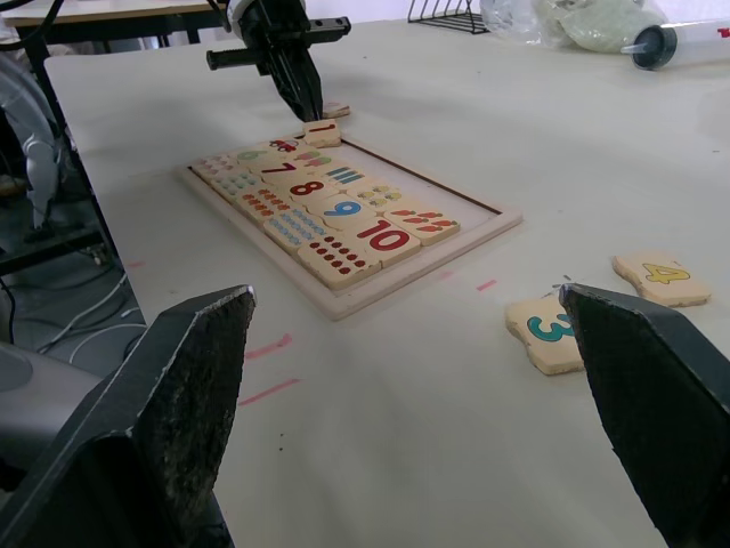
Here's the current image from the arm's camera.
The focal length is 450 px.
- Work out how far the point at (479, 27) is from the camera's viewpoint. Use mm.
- Judging by eye, the point at (479, 27) is 767 mm from the camera.
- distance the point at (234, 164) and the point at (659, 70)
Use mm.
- From the point at (234, 164) to the point at (659, 70) it is 499 mm.
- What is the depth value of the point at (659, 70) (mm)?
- The range from the camera to the point at (659, 70) is 507 mm.
